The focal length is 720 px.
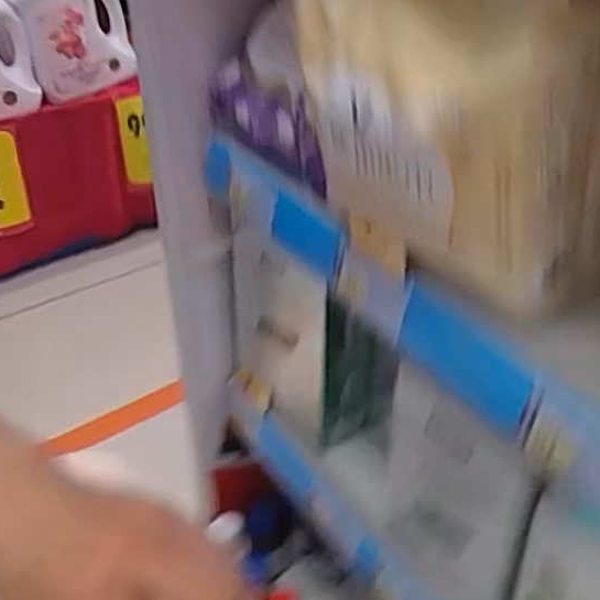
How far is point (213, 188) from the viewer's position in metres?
0.597

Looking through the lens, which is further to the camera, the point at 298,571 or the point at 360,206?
the point at 298,571

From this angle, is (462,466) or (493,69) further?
(462,466)

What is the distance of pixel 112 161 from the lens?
1.502 meters

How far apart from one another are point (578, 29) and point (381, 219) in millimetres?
149

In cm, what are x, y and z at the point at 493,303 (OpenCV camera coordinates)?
(9.8, 0.1, 35.6)

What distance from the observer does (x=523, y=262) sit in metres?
0.332

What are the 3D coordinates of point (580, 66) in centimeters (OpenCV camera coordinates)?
(11.1, -9.2, 27.0)

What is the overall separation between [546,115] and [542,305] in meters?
0.106

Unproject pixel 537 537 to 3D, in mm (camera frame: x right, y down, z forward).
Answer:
(134, 133, 402)

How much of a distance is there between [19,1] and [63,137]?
254 mm

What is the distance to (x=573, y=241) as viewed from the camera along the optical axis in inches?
13.19

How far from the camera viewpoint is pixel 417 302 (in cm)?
39.6

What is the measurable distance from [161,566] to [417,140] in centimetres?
21.9

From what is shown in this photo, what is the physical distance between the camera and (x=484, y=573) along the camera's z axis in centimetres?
46.5

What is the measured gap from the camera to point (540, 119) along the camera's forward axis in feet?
0.905

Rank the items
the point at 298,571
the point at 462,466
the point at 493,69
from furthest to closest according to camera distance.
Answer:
the point at 298,571 → the point at 462,466 → the point at 493,69

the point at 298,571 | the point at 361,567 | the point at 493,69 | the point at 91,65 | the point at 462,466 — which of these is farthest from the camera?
the point at 91,65

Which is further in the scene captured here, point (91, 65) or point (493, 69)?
point (91, 65)

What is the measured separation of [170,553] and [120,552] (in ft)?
0.070

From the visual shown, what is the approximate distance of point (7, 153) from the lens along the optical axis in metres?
1.379

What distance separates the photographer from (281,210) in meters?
0.502
